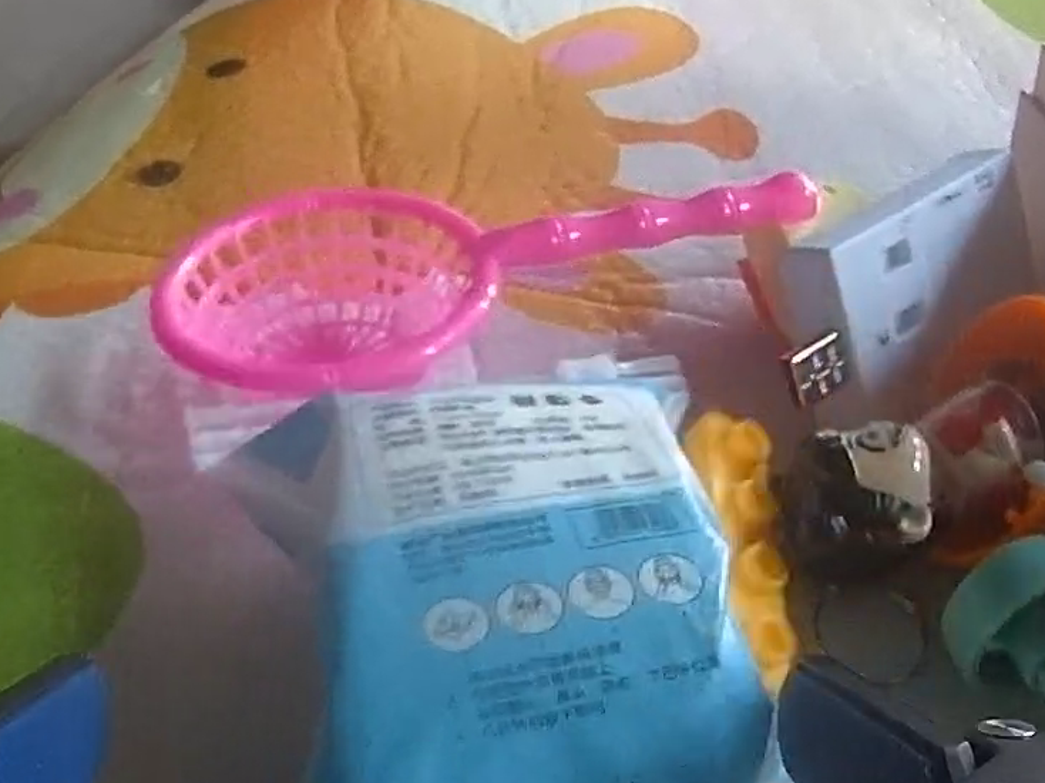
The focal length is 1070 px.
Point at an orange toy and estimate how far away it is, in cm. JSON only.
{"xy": [1020, 422], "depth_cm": 18.7}
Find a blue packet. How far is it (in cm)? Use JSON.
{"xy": [536, 649], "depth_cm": 14.2}
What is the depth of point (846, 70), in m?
0.374
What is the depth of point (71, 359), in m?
0.272
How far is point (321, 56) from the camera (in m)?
0.381
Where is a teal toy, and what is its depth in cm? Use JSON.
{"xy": [1027, 621], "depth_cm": 16.5}
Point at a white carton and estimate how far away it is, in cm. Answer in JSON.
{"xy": [891, 265], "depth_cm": 21.8}
